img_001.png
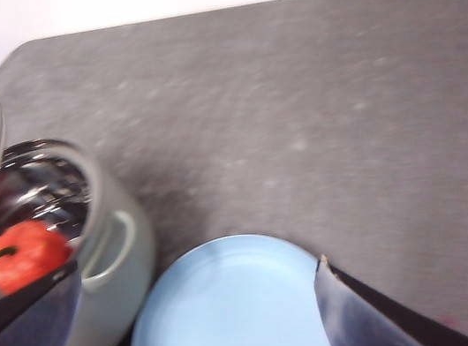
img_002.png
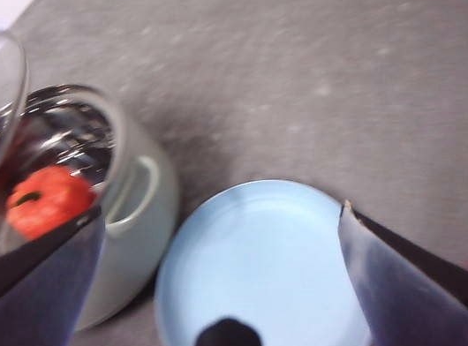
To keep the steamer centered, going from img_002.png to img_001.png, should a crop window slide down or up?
down
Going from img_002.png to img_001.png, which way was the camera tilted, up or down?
up
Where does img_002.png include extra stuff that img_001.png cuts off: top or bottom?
bottom
